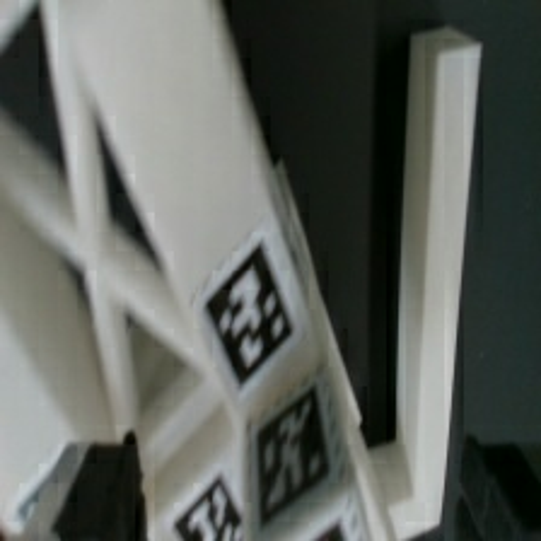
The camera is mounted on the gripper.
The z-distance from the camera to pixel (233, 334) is 11.4 centimeters.
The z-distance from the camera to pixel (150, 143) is 9.8 centimeters.
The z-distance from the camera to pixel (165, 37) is 9.2 centimeters.
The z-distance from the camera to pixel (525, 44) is 20.5 centimeters.
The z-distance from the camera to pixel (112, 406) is 12.8 centimeters.
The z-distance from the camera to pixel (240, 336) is 11.4 centimeters.
